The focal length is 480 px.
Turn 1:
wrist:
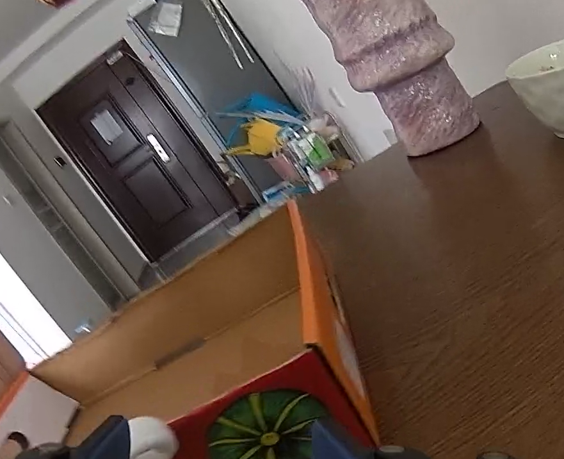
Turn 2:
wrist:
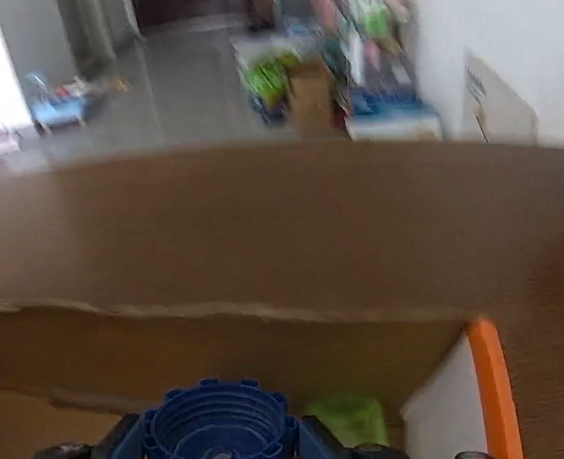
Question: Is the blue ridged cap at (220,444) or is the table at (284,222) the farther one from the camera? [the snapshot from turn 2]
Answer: The table.

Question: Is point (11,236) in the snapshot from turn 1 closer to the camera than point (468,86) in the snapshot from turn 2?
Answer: No.

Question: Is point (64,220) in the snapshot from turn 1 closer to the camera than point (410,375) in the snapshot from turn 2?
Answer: No.

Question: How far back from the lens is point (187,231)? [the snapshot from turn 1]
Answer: Around 4.95 m.

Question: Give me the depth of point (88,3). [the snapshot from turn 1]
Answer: Around 3.98 m.

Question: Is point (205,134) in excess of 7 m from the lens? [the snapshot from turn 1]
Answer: No.

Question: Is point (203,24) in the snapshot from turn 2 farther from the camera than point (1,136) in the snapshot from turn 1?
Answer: Yes.

